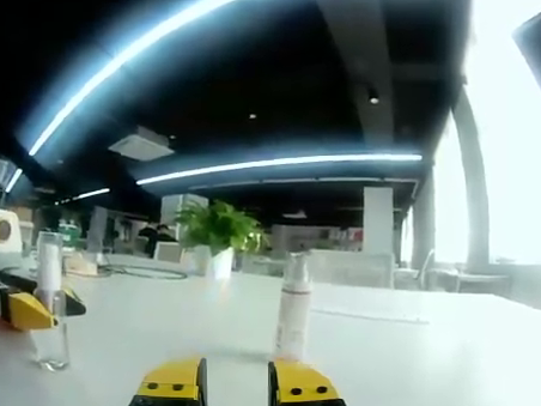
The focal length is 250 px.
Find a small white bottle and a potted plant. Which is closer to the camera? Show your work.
Small white bottle: at (298, 286), depth ~ 26.5 cm
Potted plant: at (216, 229), depth ~ 97.0 cm
Comparison: 26.5 < 97.0
Answer: small white bottle
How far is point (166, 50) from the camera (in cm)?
201.2
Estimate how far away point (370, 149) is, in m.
3.46
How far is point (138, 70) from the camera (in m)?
2.24
